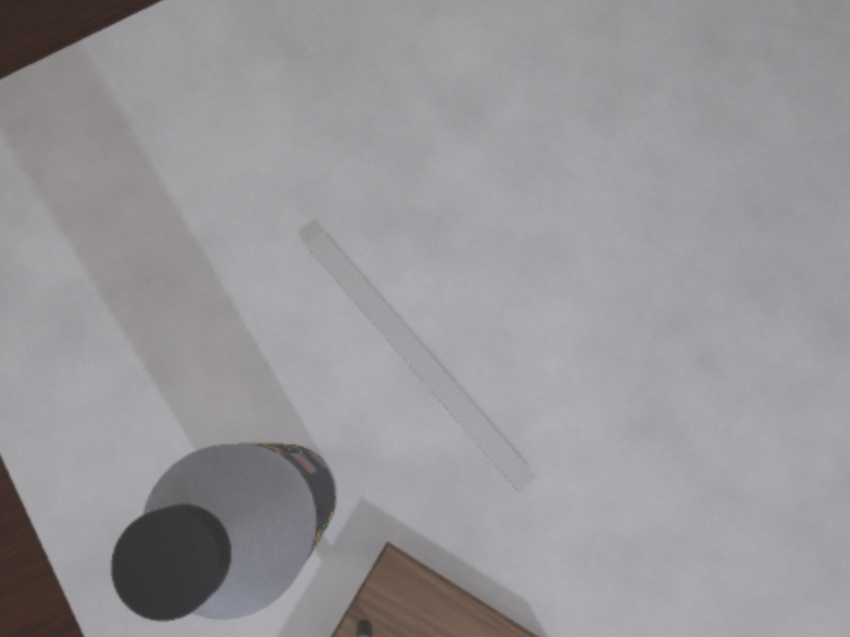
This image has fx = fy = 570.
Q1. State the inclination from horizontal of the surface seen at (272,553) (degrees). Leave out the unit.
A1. 64

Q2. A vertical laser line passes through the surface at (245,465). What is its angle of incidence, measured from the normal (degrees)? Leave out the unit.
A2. 64

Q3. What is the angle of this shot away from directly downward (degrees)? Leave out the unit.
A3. 14

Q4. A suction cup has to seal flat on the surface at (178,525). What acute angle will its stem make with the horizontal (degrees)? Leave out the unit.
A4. 90

